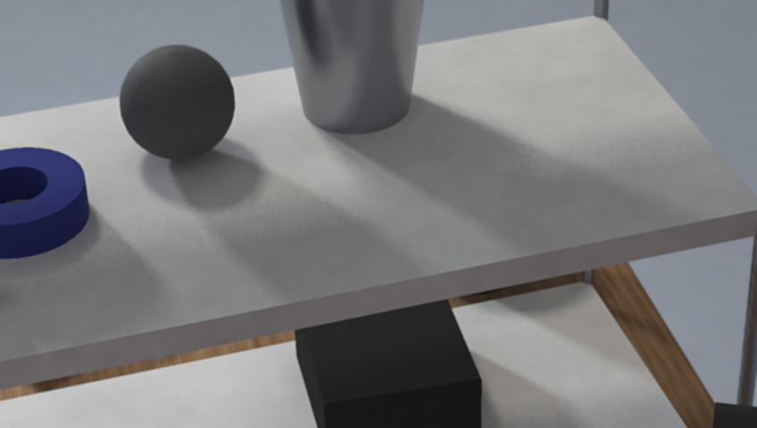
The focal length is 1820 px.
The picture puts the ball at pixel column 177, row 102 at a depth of 0.87 m.
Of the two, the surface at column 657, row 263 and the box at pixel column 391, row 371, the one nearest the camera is the box at pixel column 391, row 371.
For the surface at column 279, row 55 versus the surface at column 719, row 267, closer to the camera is the surface at column 719, row 267.
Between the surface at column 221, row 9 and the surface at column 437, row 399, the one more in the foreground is the surface at column 437, row 399.
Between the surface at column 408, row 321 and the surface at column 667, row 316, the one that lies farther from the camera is the surface at column 667, row 316.
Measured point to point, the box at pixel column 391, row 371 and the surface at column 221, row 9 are 1.93 m apart.
